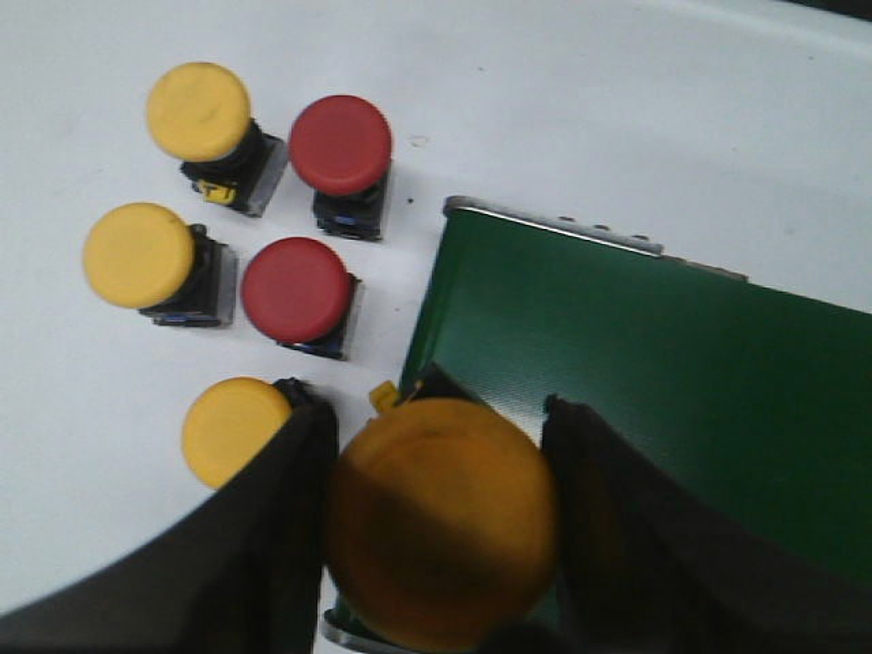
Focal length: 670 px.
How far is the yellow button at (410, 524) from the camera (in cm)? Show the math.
Physical span ≈ 3.4 cm
Edges: (326, 524), (556, 524)
Span in pixels = 556 − 326 = 230 px
Distance = focal length × physical span ÷ span in pixels = 670 × 3.4 ÷ 230 = 9.9 cm
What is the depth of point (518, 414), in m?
0.237
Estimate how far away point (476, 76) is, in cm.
33.4
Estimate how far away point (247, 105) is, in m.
0.251
